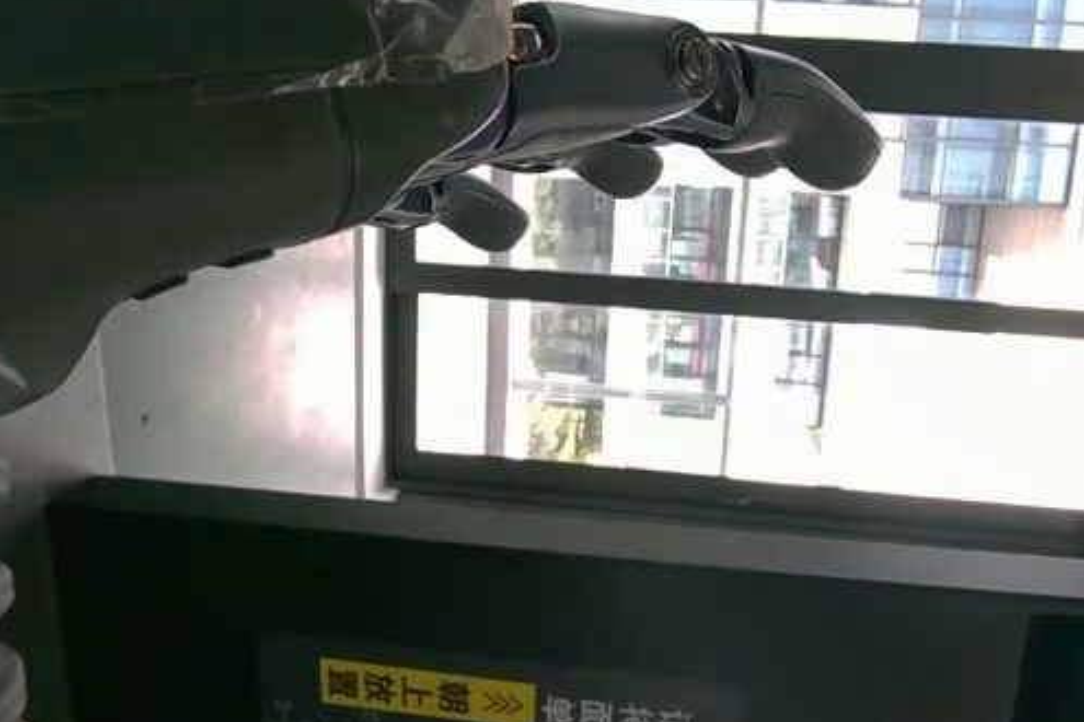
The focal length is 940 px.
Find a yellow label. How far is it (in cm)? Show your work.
Location: (386, 688)
Opposite edges: (320, 680), (533, 707)
Size in the image = √((533 - 320)² + (707 - 680)²) = 215 px
Actual size ≈ 8.2 cm
Distance = focal length × actual size / size in the image = 940 × 8.2 / 215 = 35.9 cm
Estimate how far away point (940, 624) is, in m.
0.32
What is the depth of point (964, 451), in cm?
193.7
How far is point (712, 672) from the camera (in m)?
0.33
